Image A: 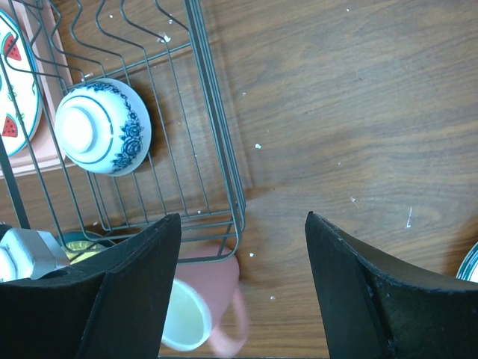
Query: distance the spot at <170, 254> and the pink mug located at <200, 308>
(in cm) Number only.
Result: 18.5
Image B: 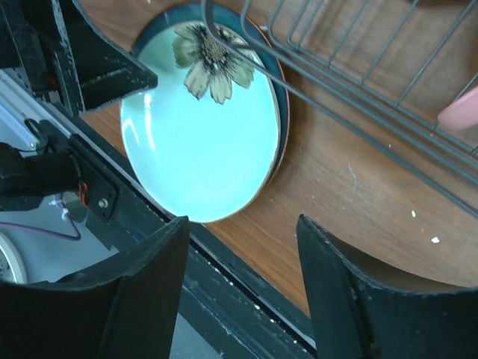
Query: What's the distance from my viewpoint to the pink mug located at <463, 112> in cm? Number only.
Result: 15.0
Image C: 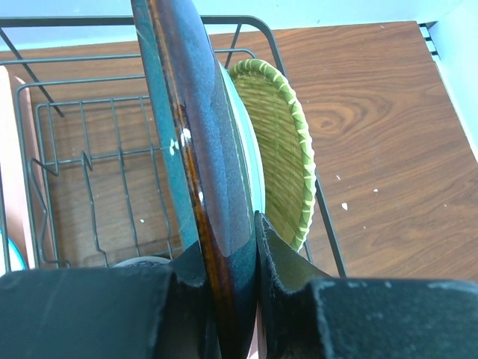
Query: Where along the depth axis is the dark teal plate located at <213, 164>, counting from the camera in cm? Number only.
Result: 8.4
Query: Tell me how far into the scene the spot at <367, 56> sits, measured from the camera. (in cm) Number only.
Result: 45.9
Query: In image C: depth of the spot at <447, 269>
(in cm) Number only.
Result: 40.9
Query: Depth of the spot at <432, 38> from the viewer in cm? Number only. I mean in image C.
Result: 55.5
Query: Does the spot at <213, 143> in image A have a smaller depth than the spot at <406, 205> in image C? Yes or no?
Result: yes
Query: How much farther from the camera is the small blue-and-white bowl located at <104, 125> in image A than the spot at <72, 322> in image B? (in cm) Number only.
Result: 25.9
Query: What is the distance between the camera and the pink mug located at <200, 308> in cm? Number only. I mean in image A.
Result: 29.1
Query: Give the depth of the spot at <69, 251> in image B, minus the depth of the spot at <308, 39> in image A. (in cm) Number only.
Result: 24.4
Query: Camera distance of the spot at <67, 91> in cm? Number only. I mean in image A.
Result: 38.7
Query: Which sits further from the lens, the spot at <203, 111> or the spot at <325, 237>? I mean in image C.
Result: spot at <325, 237>
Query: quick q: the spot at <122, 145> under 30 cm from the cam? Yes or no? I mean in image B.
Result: no
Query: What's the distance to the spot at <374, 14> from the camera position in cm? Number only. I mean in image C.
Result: 46.2
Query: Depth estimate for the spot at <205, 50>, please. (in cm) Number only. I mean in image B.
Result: 28.3
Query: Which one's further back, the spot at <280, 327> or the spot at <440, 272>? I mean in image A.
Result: spot at <280, 327>
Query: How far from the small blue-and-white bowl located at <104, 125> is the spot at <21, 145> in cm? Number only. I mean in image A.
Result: 18.2
